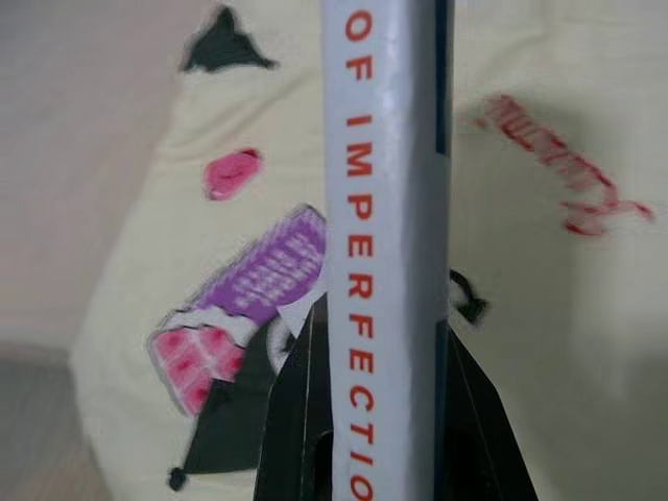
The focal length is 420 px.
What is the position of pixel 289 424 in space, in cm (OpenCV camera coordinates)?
(-0.7, 2.9, 6.8)

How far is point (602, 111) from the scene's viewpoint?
289 mm

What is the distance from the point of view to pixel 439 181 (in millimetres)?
61

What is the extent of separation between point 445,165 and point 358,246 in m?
0.017

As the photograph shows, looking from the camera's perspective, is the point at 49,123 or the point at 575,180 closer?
the point at 575,180

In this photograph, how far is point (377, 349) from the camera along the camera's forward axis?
0.061 metres

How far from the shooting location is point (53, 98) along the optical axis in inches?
34.65

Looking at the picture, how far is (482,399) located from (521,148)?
0.895 feet

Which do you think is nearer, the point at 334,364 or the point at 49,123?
the point at 334,364

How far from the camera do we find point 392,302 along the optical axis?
6.0 centimetres

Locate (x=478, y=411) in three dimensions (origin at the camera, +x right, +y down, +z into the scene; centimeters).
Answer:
(2.5, 2.8, 7.1)

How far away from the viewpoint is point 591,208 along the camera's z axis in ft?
0.883

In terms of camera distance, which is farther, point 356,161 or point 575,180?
point 575,180

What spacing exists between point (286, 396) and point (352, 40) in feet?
0.189

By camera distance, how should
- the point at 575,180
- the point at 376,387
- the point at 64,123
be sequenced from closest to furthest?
the point at 376,387, the point at 575,180, the point at 64,123

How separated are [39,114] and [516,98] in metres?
0.950

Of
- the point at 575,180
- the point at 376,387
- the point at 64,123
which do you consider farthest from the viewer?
the point at 64,123

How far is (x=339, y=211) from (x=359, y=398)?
0.090 ft

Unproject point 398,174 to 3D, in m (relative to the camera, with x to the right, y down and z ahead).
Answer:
(0.009, -0.010, 0.059)

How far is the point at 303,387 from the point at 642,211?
265 mm

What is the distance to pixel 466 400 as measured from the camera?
73 mm

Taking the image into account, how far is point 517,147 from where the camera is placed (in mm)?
306

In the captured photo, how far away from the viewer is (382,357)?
0.198 feet
